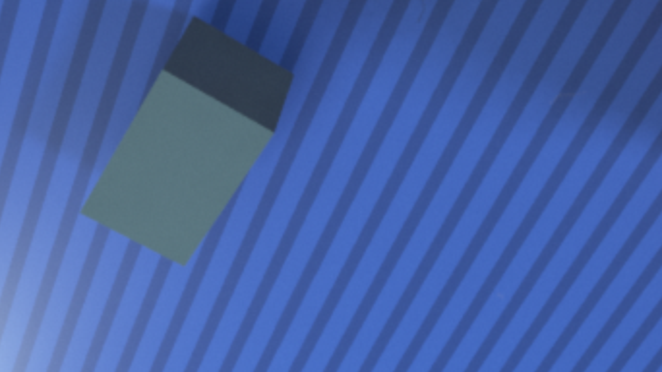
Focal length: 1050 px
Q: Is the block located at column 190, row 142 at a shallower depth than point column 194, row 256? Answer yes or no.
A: Yes
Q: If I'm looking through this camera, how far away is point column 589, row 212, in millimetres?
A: In camera coordinates, point column 589, row 212 has a depth of 273 millimetres.
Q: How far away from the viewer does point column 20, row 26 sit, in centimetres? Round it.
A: Looking through the camera, point column 20, row 26 is about 26 centimetres away.
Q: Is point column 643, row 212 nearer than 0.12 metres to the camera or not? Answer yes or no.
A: No
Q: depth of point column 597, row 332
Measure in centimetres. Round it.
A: From where the picture was taken, point column 597, row 332 is about 29 centimetres away.
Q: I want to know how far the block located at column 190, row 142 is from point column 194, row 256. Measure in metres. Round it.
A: The 3D distance between the block located at column 190, row 142 and point column 194, row 256 comes to 0.06 metres.
